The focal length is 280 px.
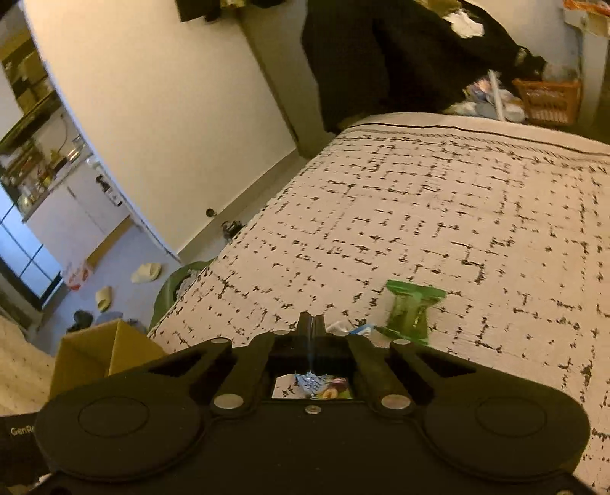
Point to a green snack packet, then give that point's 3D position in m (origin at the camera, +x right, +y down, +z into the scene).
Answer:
(411, 307), at (0.080, 0.046, 0.219)

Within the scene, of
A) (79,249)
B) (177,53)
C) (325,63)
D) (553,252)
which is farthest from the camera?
(79,249)

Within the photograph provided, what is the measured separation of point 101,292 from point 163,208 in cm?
77.3

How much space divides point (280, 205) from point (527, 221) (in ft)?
1.143

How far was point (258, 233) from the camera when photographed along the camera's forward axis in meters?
0.416

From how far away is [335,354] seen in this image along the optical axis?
3.47 inches

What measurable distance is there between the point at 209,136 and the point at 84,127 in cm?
61.1

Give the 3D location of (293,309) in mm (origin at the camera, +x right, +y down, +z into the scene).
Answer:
(-20, 63, 301)

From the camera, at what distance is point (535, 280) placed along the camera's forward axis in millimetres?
201

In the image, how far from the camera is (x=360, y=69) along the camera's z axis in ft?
1.519

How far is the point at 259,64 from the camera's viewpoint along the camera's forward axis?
125.9 cm

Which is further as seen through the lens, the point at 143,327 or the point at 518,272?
the point at 143,327

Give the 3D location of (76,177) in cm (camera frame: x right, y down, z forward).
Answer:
(-184.7, -57.5, 160.0)

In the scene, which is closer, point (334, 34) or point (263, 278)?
point (263, 278)

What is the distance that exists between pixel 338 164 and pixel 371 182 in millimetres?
87

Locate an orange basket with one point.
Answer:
(549, 101)

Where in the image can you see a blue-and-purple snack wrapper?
[319, 385]

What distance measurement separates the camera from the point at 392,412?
0.052 meters

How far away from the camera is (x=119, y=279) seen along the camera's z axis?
148.4cm

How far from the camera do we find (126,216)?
199.6 cm
